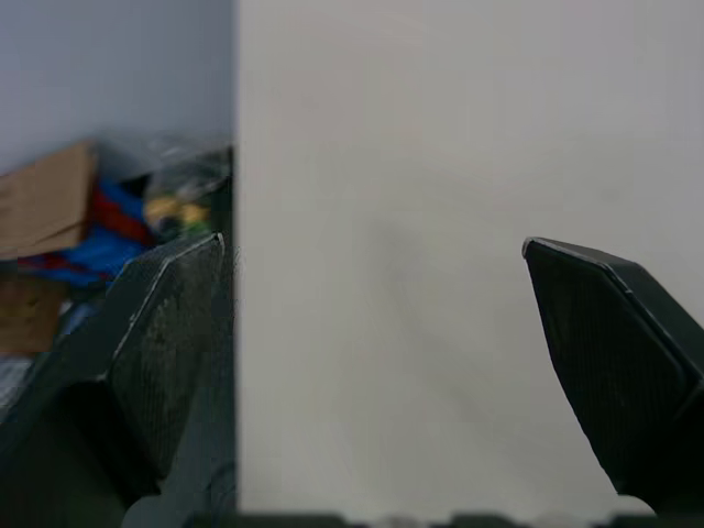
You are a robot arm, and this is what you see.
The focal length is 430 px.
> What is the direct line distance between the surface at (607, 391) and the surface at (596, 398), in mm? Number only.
4
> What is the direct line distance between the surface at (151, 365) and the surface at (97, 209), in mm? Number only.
987
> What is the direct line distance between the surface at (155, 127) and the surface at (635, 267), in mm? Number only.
915
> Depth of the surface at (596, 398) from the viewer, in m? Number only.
0.073
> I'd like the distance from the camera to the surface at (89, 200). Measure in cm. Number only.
88.7
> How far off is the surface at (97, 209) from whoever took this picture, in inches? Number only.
35.4
